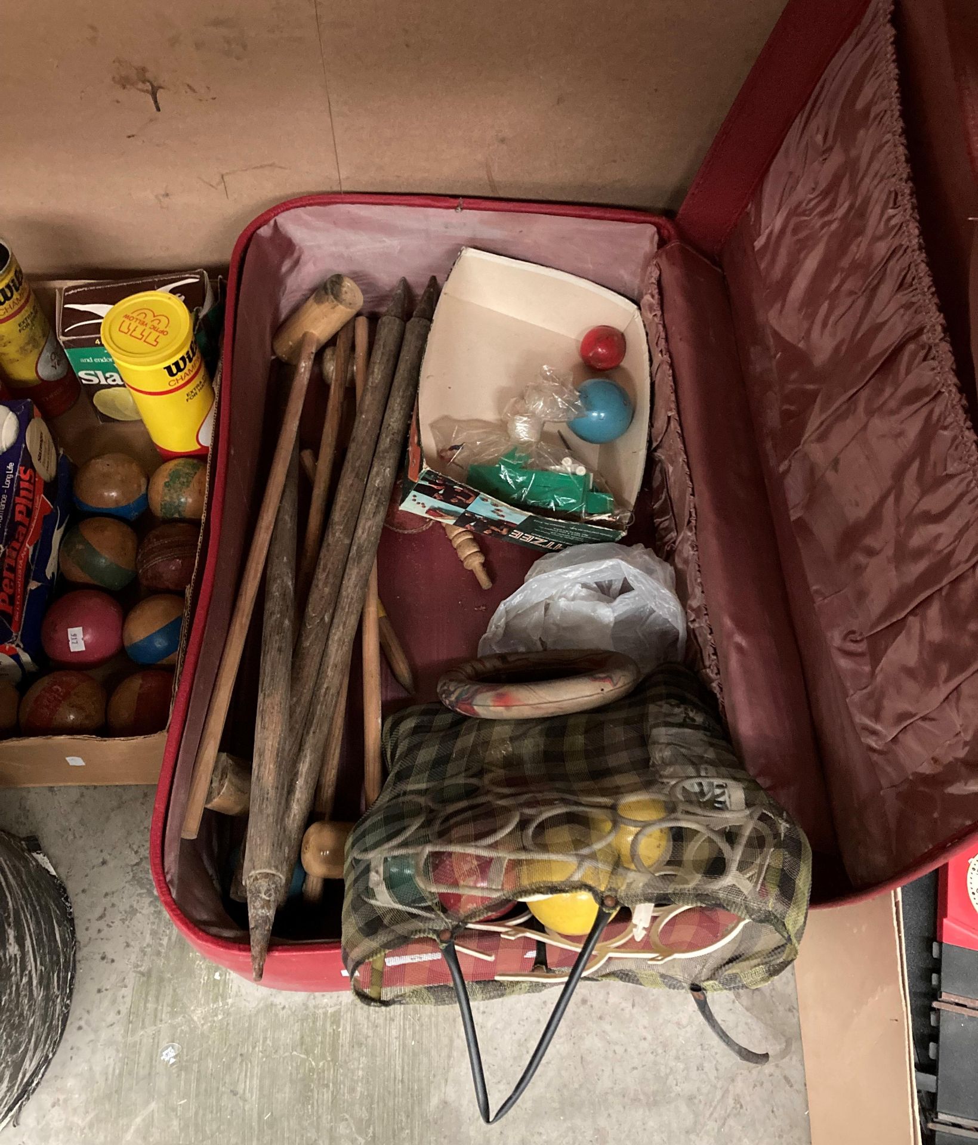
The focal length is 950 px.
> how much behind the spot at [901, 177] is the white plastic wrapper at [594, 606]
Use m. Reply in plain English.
It's 0.210 metres deeper.
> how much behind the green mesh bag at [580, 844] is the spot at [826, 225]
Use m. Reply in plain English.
It's 0.158 metres deeper.
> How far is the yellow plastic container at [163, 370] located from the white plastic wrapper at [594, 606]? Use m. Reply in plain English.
0.540 metres or so.
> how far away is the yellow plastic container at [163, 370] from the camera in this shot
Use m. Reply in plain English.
1.037 metres from the camera.
